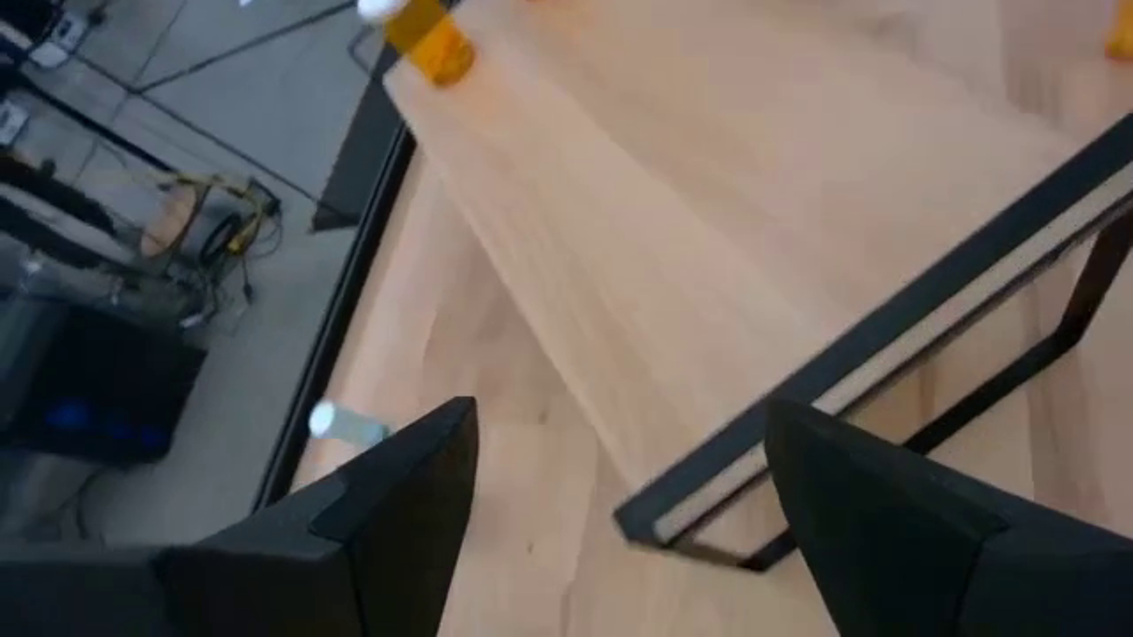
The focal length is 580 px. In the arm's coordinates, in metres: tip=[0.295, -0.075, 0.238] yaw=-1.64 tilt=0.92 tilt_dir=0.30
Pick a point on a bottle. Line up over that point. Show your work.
Bottle: pixel (427, 36)
Where the gripper would land: (718, 500)
Gap right in the picture ≈ -0.147 m
Gap up in the picture ≈ 0.297 m
Picture right, in the arm's axes = (cos(yaw), sin(yaw)) = (cos(-1.64), sin(-1.64)) = (-0.069, -0.998)
Picture up, in the arm's axes = (-sin(yaw), cos(yaw)) = (0.998, -0.069)
Move = gap right × picture right + gap up × picture up = -0.147 × (-0.069, -0.998) + 0.297 × (0.998, -0.069) = (0.307, 0.126) m
Target = tip + move = (0.295, -0.075) + (0.307, 0.126) = (0.602, 0.051) m
Distance to move = √(0.307² + 0.126²) = 0.332 m
Lined up before the move (within 0.02 m)? 0.332 ≥ 0.02, so no
